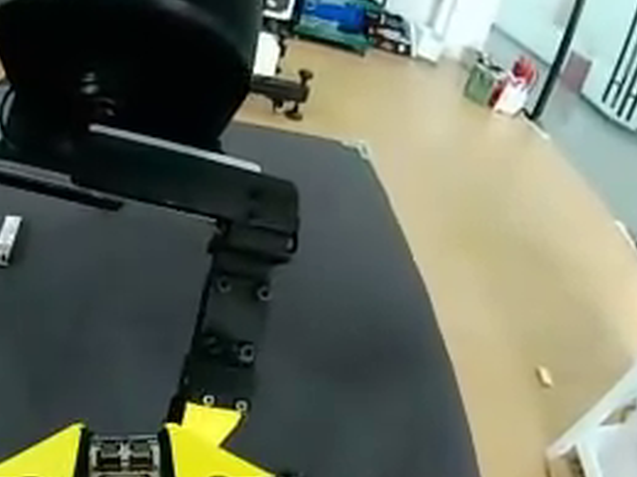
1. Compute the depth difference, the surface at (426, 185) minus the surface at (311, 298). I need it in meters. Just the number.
2.0
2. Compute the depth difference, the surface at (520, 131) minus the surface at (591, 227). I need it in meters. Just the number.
0.8
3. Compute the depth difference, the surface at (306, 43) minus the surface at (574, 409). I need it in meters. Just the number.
2.0
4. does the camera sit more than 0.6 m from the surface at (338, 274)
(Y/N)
N.
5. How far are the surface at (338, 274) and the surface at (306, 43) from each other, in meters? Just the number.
3.4
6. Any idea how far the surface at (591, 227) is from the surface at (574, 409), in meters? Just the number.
1.6
